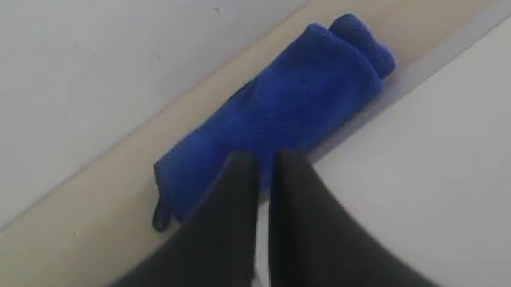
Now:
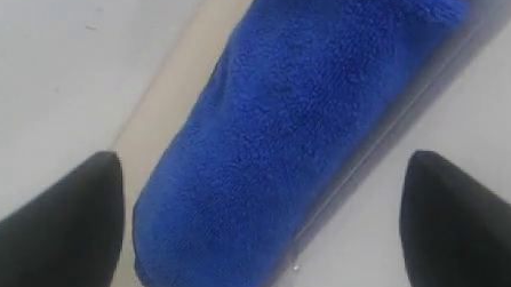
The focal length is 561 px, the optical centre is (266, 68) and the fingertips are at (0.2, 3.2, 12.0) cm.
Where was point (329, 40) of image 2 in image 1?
[325, 79]
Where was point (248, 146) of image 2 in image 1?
[266, 122]
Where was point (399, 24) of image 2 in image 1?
[359, 79]
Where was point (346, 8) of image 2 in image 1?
[337, 67]
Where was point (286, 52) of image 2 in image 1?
[297, 83]
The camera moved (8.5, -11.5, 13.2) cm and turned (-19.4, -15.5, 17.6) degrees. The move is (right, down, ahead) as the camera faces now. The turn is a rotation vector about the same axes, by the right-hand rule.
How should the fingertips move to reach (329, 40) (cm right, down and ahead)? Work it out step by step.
Same point in image 1: (325, 79)
Lens distortion: small
Corrected for the turn = (325, 79) rotated by (19.4, 15.5, -17.6) degrees = (464, -169)
Shift in y = -169 - 40 = -209 px
Pixels from centre = -169 - 68 = -237 px
Depth = (focal length * move down - pixels from centre * move ahead) / shift = (561 * (-11.5) - (-237) * 13.2) / (-209) = (-6451.5 - (-3128.4)) / (-209) = -3323.1 / (-209) = 15.9 cm
Right of the camera = (x - centre x) * depth / focal length = (329 - 266) * 15.9 / 561 = 1.8 cm
Down from the camera = (y - centre y) * depth / focal length = (40 - 68) * 15.9 / 561 = -0.8 cm
From the fingertips = (right, down, depth) - fingertips = (1.8, -0.8, 15.9) - (0.2, 3.2, 12.0) = (1.6, -4.0, 3.9) cm
Between the fingers? no
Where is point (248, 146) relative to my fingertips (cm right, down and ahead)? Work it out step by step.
Same point in image 1: (266, 122)
Lens distortion: small
Corrected for the turn = (266, 122) rotated by (19.4, 15.5, -17.6) degrees = (410, -98)
Shift in y = -98 - 146 = -244 px
Pixels from centre = -98 - 68 = -166 px
Depth = (focal length * move down - pixels from centre * move ahead) / shift = (561 * (-11.5) - (-166) * 13.2) / (-244) = (-6451.5 - (-2191.2)) / (-244) = -4260.3 / (-244) = 17.5 cm
Right of the camera = (x - centre x) * depth / focal length = (248 - 266) * 17.5 / 561 = -0.6 cm
Down from the camera = (y - centre y) * depth / focal length = (146 - 68) * 17.5 / 561 = 2.4 cm
From the fingertips = (right, down, depth) - fingertips = (-0.6, 2.4, 17.5) - (0.2, 3.2, 12.0) = (-0.8, -0.8, 5.5) cm
Between the fingers? no
